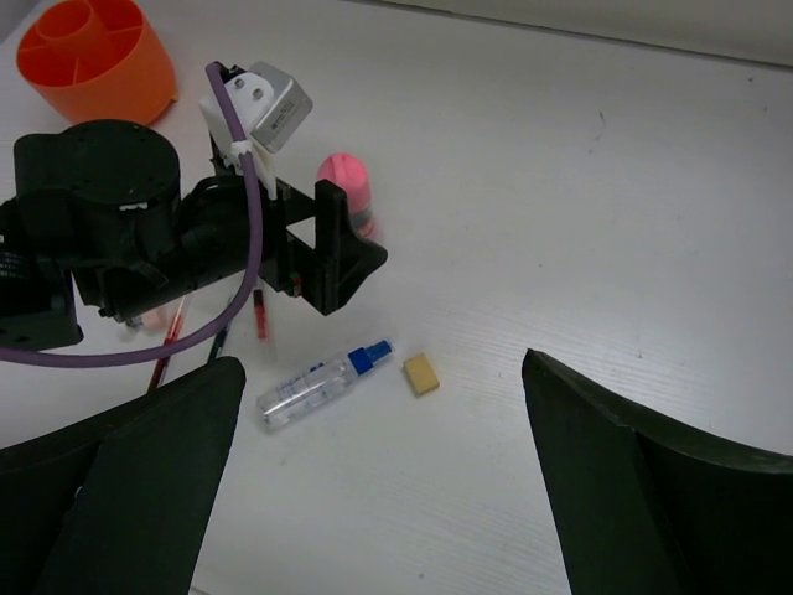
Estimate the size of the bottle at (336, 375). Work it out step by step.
True size ≈ 12.7 cm
Endpoints: (262, 414), (391, 347)
Apparent size = √((391 − 262)² + (414 − 347)²) = 145 px
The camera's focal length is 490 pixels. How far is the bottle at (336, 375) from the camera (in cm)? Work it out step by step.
Distance = focal length × true size ÷ apparent size = 490 × 12.7 ÷ 145 = 42.9 cm
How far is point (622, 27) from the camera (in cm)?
59.6
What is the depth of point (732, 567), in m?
0.060
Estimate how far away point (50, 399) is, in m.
0.474
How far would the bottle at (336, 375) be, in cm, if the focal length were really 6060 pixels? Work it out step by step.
Distance = focal length × true size ÷ apparent size = 6060 × 12.7 ÷ 145 = 530.8 cm
